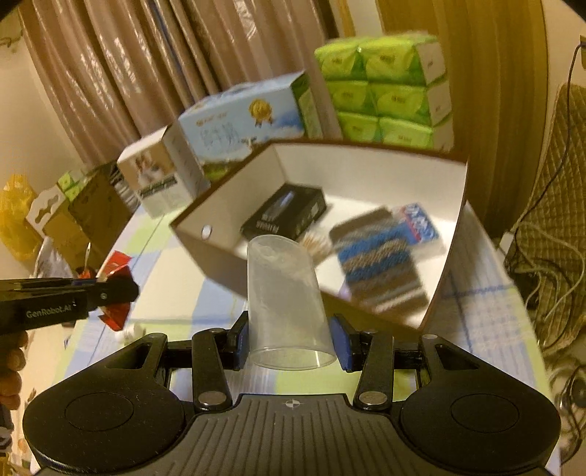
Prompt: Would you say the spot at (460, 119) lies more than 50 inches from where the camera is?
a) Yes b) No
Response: b

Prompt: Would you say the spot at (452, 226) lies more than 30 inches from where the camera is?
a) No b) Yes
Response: a

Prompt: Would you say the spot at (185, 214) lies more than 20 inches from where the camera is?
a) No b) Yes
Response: a

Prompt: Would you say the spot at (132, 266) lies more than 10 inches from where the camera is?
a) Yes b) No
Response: a

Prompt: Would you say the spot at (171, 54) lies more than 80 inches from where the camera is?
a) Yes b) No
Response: b

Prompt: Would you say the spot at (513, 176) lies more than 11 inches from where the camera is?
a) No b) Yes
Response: b

